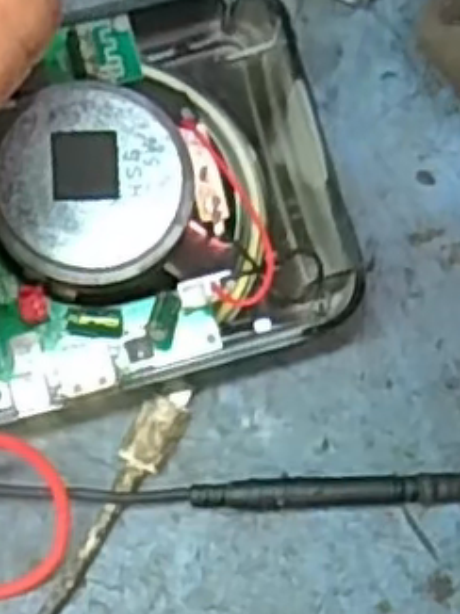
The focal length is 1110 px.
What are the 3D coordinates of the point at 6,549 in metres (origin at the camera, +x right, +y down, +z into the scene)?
(-0.058, 0.063, 0.288)

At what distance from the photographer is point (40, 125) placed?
26.8 centimetres

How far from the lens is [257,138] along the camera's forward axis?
0.306 metres

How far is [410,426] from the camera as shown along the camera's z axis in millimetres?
300

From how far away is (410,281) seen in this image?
308mm

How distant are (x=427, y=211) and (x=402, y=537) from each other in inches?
3.58

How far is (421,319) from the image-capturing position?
1.004 ft

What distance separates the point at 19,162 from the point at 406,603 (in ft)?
0.492

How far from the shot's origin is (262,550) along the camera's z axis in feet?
0.957

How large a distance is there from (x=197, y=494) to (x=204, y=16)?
13.0cm

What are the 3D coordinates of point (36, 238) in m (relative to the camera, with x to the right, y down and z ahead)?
(-0.045, -0.016, 0.263)

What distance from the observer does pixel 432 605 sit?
29.1 centimetres

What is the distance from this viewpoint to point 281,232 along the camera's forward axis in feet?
0.990

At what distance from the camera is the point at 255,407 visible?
0.980 feet

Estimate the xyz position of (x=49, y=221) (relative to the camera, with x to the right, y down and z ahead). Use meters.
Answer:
(-0.042, -0.020, 0.264)

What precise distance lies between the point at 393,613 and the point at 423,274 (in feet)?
0.307

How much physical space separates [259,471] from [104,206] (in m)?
0.083

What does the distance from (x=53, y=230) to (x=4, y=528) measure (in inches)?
3.18
